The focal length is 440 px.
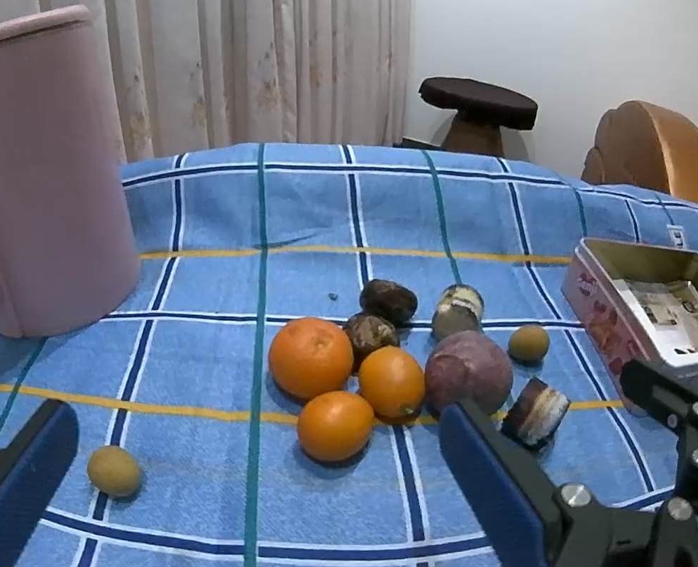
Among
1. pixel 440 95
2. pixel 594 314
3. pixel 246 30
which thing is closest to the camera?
pixel 594 314

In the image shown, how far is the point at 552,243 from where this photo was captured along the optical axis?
376 millimetres

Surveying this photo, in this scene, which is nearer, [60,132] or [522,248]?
[60,132]

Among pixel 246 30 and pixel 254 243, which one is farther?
pixel 246 30

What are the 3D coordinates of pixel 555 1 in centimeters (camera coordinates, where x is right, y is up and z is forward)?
(122.5, 149.1, 181.9)

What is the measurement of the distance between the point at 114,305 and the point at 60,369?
2.65 inches

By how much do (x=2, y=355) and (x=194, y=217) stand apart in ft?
0.644

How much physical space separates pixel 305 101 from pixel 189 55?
0.614 meters

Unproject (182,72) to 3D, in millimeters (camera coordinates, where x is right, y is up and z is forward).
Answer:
(-418, 568, 992)

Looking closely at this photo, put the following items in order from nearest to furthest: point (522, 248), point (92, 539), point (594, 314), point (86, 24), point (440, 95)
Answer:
1. point (92, 539)
2. point (86, 24)
3. point (594, 314)
4. point (522, 248)
5. point (440, 95)

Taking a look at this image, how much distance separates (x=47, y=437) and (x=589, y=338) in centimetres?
34.8

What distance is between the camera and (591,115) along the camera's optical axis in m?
2.075

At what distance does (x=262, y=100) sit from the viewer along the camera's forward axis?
1.254 m

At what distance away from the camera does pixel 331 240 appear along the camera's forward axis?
0.352 metres

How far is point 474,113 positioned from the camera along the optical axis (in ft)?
6.152

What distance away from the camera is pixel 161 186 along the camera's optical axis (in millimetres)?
354

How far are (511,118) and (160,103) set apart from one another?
1548mm

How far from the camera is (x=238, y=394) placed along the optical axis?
0.232 meters

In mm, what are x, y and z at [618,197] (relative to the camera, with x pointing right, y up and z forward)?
(296, 88, 395)

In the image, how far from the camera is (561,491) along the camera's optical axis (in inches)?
2.88

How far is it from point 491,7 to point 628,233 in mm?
2234

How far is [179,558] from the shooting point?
0.501ft

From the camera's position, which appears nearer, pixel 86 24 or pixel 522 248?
pixel 86 24
